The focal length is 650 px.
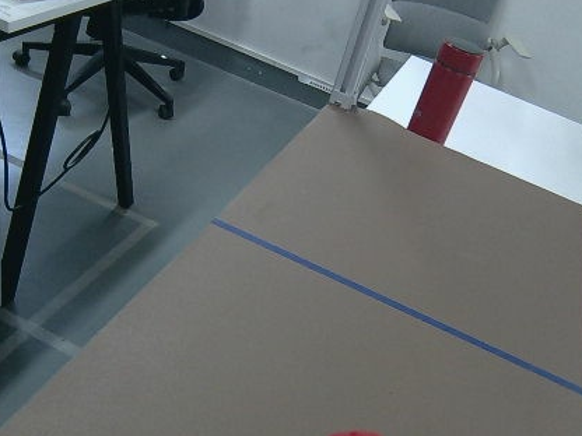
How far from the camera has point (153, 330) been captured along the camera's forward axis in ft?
1.706

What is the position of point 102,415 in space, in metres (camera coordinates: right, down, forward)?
(-0.130, 0.137, 0.446)

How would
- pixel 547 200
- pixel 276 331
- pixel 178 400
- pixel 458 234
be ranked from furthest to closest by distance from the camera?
pixel 547 200 > pixel 458 234 > pixel 276 331 > pixel 178 400

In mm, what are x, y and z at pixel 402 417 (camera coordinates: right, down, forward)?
(90, 161, 512)

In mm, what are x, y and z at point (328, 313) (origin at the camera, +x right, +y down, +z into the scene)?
(34, 88, 590)

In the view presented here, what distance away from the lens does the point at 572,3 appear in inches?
92.26

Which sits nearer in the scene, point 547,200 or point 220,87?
point 547,200

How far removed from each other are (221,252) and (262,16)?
2.366 m

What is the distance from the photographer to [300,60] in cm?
284.0

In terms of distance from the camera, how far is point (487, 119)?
134.7 cm

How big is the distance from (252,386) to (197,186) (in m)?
1.739

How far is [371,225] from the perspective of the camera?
0.726 meters

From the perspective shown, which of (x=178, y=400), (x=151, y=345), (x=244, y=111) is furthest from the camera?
(x=244, y=111)

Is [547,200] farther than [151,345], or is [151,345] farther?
[547,200]

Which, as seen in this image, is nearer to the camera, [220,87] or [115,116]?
[115,116]

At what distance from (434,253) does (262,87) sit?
2.337 meters

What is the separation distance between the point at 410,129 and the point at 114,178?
4.325ft

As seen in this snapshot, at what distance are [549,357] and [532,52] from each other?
2101 millimetres

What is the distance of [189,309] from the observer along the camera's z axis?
54.9 cm

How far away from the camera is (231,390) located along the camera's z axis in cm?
49.1

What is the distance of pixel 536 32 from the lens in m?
2.433

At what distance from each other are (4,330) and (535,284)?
49.42 inches

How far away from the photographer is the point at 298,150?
0.824m
